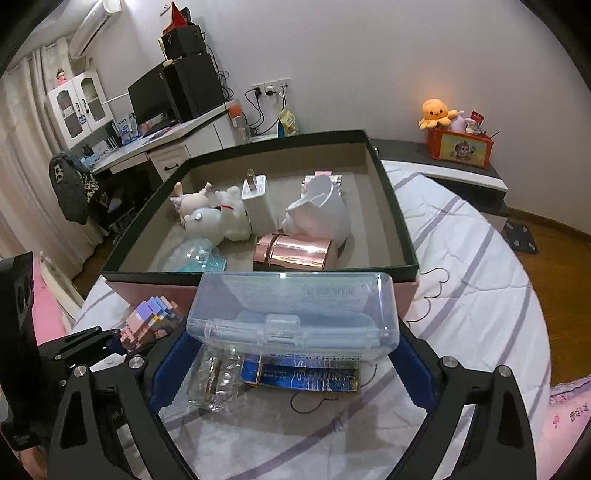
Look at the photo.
Pick the nearer of the spot at pixel (405, 319) and the spot at pixel (244, 277). the spot at pixel (244, 277)
Pick the nearer of the spot at pixel (380, 308) and the spot at pixel (366, 367). the spot at pixel (380, 308)
Pick the nearer of the spot at pixel (433, 113) and the spot at pixel (279, 366). the spot at pixel (279, 366)
How far does the spot at pixel (284, 246) lie from the point of view of this shot, in millimeters? Roughly is fine. 155 millimetres
distance from the spot at pixel (244, 277) to the spot at pixel (405, 319), in millimeters? Roughly is fine. 121 millimetres
